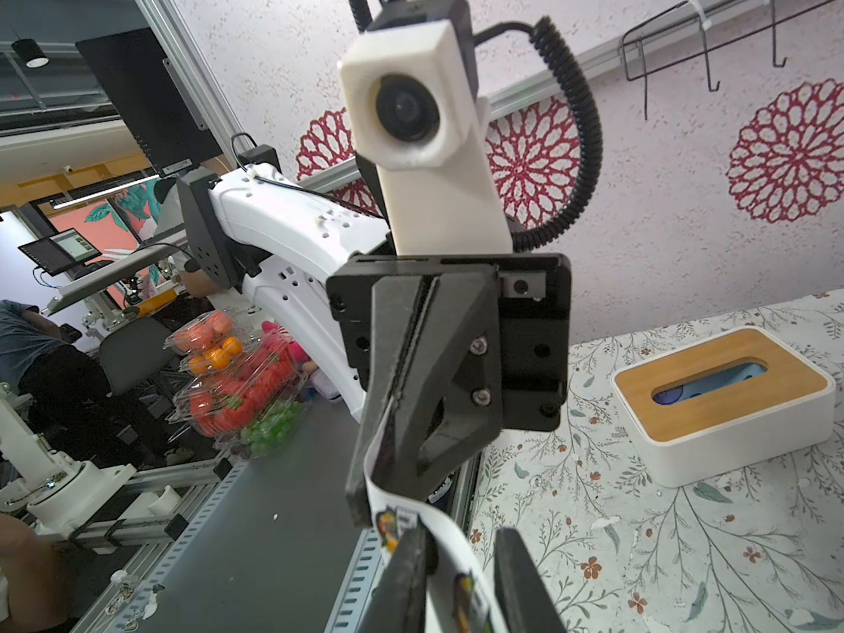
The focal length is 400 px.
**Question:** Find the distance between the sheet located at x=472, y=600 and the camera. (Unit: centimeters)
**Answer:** It's about 7.8 centimeters away.

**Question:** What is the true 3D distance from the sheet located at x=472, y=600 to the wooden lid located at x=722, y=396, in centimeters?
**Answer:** Just about 42.2 centimeters.

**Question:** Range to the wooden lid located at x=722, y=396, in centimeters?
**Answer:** 40.6 centimeters.

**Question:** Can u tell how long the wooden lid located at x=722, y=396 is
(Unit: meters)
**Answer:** I'd put the wooden lid located at x=722, y=396 at 0.170 meters.

